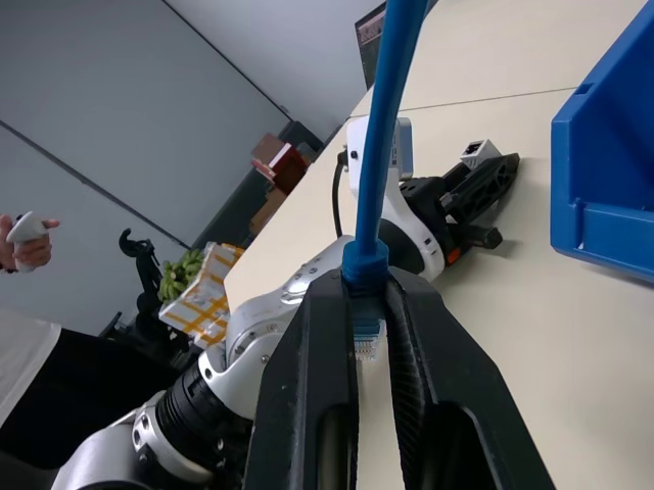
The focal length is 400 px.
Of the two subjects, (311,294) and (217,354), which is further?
(217,354)

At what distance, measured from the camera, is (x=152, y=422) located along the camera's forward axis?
0.243 m

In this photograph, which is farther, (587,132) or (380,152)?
(587,132)

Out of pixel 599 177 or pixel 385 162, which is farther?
pixel 599 177

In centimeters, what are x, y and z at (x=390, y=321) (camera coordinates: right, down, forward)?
(1.4, 1.6, 8.3)

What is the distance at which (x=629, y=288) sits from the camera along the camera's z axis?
7.69 inches

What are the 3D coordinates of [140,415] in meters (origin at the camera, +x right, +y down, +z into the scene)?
(-0.117, 0.109, 0.254)

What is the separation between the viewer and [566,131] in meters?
0.167

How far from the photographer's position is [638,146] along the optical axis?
0.581ft

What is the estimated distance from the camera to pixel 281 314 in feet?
0.771

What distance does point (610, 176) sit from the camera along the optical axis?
17.5cm

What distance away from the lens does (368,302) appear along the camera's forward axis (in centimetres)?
9.3

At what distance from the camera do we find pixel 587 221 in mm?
169

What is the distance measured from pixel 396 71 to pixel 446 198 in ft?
0.718

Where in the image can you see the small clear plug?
(366,336)

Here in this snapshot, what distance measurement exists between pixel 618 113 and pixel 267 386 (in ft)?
0.632

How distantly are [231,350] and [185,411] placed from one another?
47 mm

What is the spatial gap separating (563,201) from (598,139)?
0.030 metres

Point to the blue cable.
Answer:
(381, 142)
